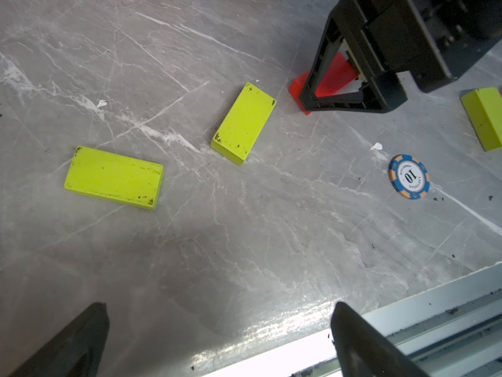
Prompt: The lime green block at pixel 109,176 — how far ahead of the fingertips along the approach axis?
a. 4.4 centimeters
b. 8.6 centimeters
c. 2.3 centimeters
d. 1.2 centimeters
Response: b

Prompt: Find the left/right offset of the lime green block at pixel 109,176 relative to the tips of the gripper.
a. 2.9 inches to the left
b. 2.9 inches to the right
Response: a

